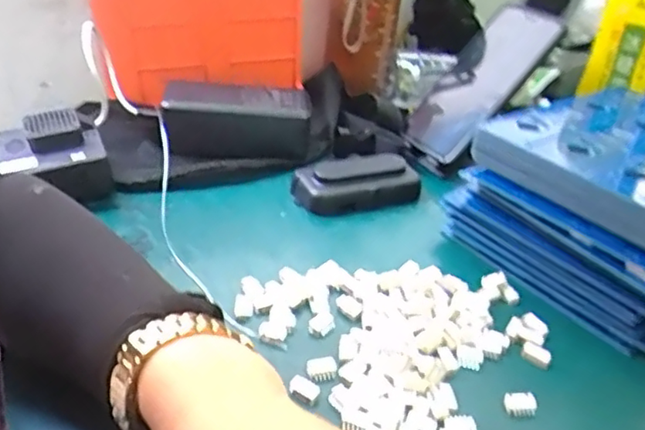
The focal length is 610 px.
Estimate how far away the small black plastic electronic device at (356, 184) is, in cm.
50.4
